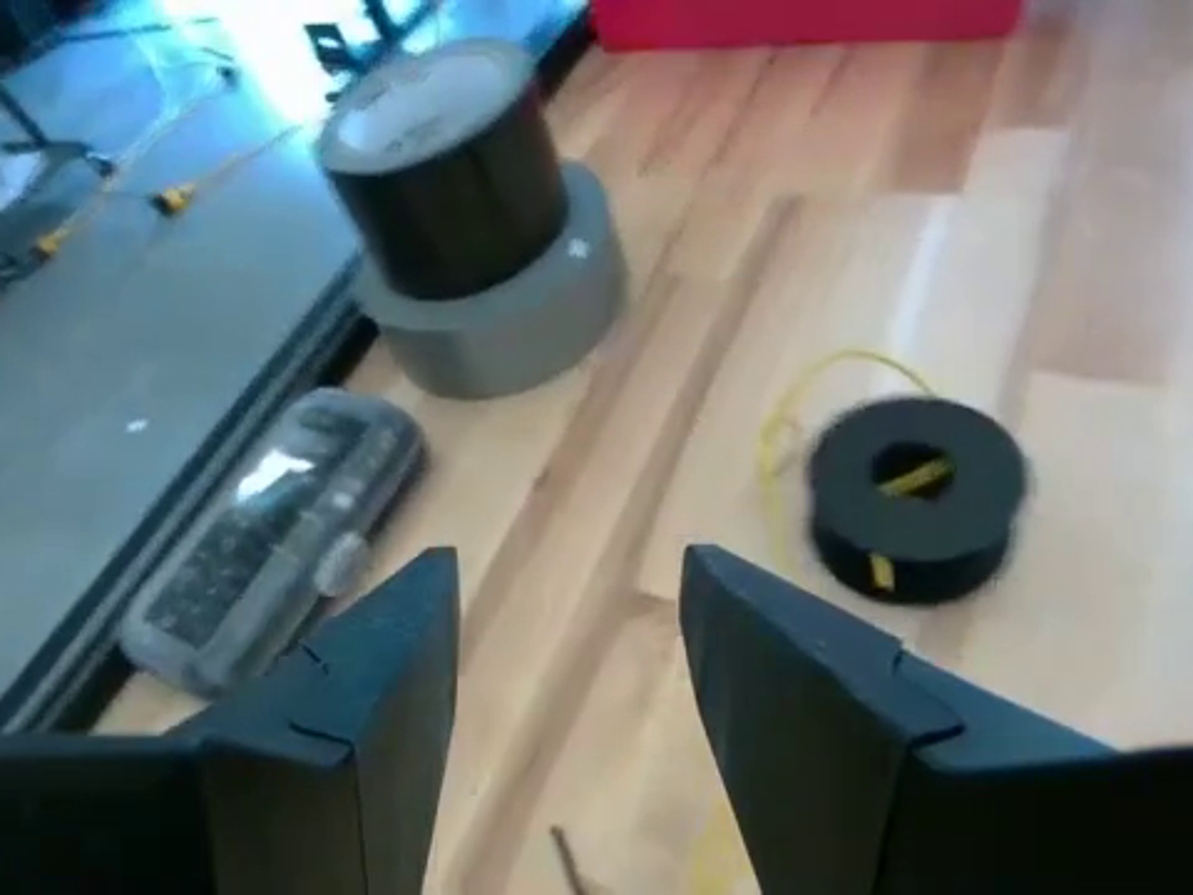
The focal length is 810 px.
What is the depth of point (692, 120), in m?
0.51
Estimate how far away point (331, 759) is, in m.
0.06
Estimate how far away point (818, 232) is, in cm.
40.8
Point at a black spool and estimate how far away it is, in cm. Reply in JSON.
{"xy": [933, 530], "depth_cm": 25.7}
